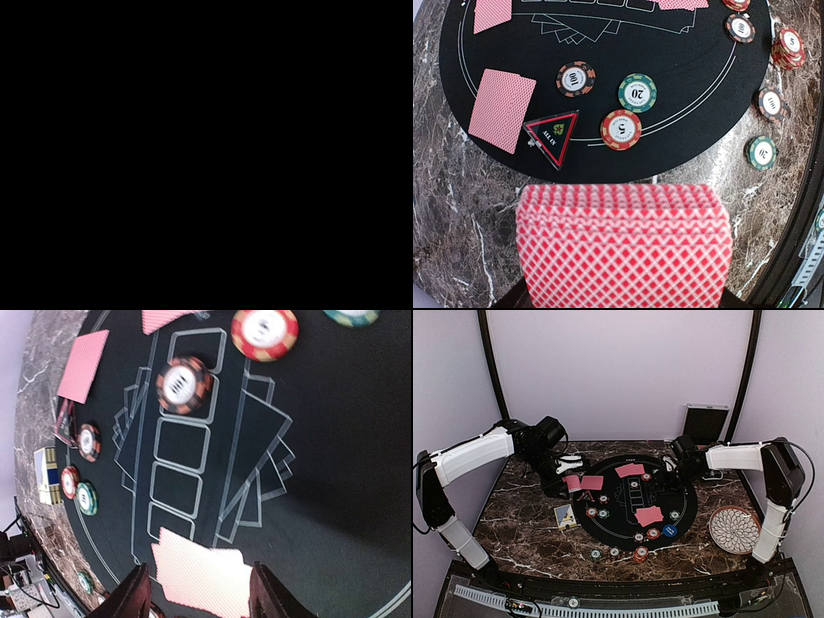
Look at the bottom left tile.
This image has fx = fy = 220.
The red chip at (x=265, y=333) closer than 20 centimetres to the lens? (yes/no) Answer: yes
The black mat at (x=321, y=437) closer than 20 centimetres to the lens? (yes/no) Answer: yes
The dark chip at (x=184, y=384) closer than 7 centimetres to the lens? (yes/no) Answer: no
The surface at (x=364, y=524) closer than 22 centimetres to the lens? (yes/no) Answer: yes
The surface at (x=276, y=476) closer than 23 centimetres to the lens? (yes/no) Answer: yes
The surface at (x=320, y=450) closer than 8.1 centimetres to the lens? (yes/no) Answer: no
